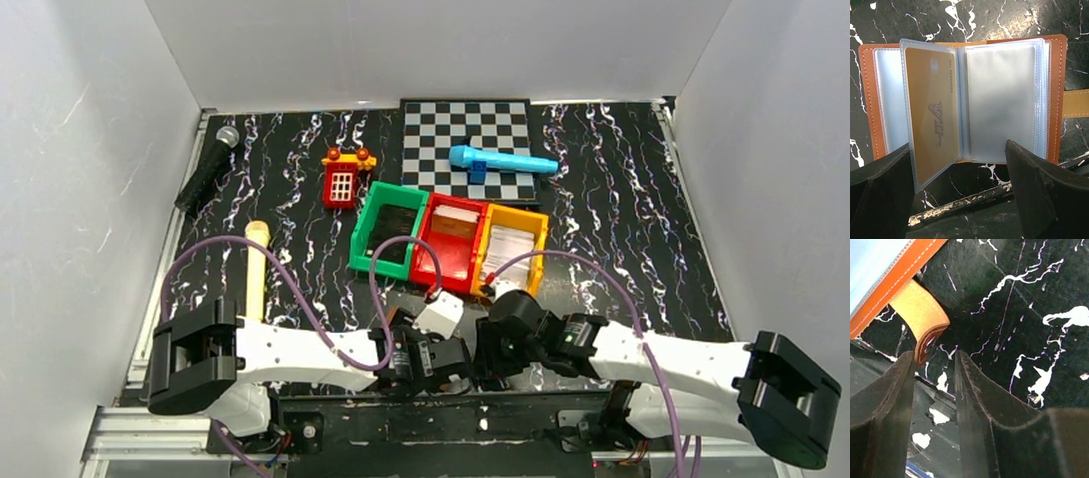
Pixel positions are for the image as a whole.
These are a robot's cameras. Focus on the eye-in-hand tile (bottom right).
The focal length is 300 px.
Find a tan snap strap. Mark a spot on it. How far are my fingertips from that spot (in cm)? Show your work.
Where the fingertips would meet: at (934, 359), depth ≈ 14.9 cm
Tan snap strap: at (917, 316), depth ≈ 16.0 cm
Forward = object depth - fingertip depth = 16.0 - 14.9 = 1.1 cm
Right of the fingertips ≈ -0.9 cm
Down from the fingertips ≈ -2.1 cm
Straight-line distance = √(forward² + right² + down²) = √(1.1² + (-0.9)² + (-2.1)²) = 2.5 cm
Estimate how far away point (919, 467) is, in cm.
22.1
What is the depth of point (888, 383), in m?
0.10
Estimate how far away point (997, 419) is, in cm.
7.0
